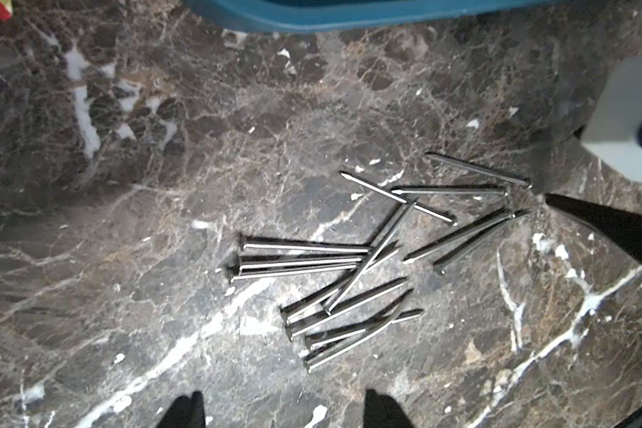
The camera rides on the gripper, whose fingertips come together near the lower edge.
Input: Would a 100 mm advance of the TCP along its approach vector fall short of the blue storage box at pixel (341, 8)? (yes/no)
Output: No.
Input: To grab the blue storage box, do I steer left or right?
Output: Right.
Input: For alignment with the blue storage box, how much vertical motion in the tool frame does the gripper need?
Output: Up by 83 mm.
